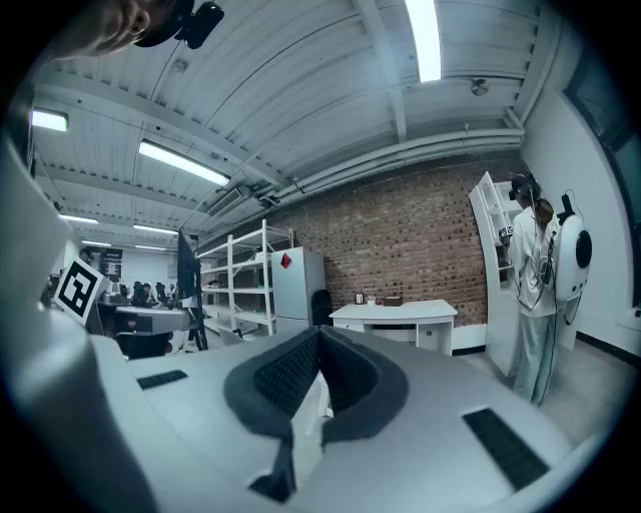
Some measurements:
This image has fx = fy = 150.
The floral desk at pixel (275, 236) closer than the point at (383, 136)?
I don't see any floral desk in this image.
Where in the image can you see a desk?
(394, 313)
